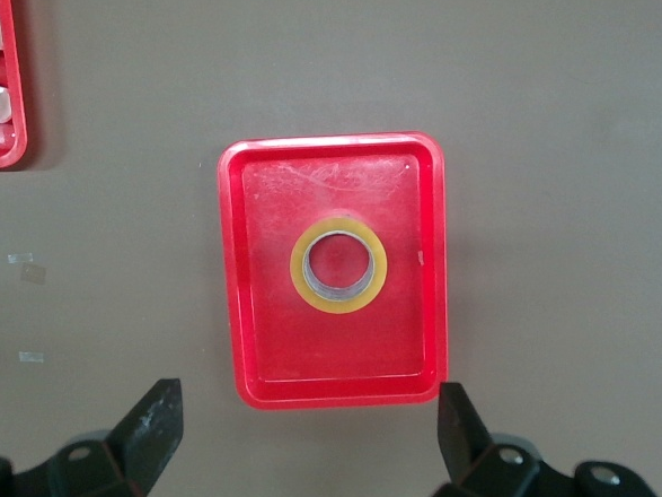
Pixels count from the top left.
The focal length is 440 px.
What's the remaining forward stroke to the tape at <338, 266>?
38.8 cm.
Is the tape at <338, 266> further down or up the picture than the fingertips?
Up.
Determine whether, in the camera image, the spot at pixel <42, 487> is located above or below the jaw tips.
Below.
